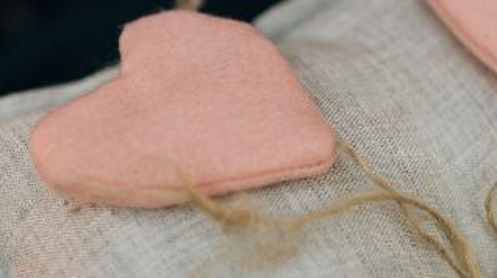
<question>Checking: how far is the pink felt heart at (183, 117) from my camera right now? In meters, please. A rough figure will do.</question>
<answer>Estimated at 0.28 m.</answer>
